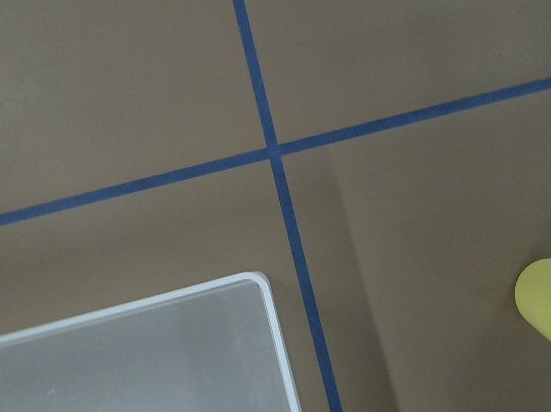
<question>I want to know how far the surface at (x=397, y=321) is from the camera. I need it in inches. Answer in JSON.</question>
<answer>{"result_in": 15.6}</answer>
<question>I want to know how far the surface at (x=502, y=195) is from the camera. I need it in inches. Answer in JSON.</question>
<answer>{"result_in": 15.6}</answer>
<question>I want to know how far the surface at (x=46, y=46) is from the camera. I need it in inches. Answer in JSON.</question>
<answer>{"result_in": 16.5}</answer>
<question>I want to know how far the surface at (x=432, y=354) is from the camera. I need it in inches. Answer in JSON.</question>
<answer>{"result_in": 15.5}</answer>
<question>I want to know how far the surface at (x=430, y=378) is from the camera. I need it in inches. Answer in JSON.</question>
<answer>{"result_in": 15.4}</answer>
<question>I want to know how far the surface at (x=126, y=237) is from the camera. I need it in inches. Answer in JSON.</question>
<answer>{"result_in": 16.1}</answer>
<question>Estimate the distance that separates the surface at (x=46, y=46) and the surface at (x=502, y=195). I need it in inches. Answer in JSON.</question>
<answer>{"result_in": 16.3}</answer>
